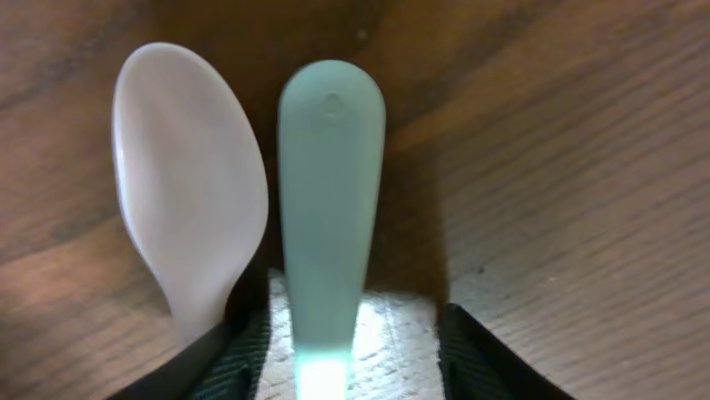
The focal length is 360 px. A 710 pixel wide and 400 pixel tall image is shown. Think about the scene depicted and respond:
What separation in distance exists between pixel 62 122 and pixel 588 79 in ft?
0.390

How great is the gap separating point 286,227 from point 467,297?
0.171 feet

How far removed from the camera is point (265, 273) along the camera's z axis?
9.0 centimetres

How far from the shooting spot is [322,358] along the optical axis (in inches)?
3.66

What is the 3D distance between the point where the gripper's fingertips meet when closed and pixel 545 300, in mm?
53

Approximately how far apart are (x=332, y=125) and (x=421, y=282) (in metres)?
0.048

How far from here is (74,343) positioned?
97 mm

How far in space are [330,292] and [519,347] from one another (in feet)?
0.193

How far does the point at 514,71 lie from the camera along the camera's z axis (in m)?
0.080

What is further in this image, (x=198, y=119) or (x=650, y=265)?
(x=650, y=265)

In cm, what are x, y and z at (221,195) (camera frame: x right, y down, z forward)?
(-2.8, -0.1, 7.8)

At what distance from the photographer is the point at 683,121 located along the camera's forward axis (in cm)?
8.4

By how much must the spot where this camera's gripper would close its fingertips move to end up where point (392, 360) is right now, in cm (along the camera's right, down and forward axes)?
(1.2, 1.1, 0.7)

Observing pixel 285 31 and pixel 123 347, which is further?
pixel 123 347

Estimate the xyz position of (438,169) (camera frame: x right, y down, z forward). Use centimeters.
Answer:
(2.1, -0.7, 8.6)

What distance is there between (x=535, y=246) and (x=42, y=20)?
123 mm

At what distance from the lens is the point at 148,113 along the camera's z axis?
72 millimetres

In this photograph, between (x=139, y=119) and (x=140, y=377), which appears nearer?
(x=139, y=119)

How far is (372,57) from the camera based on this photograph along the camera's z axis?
3.07 inches

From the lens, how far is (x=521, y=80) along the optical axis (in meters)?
0.080

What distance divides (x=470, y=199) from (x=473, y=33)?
3.7 cm

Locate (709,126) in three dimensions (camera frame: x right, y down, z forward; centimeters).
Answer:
(8.5, -1.7, 8.5)

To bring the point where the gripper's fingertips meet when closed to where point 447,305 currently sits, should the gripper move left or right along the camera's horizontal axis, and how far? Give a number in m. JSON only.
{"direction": "right", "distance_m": 0.025}

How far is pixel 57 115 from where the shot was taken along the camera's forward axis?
3.13 inches
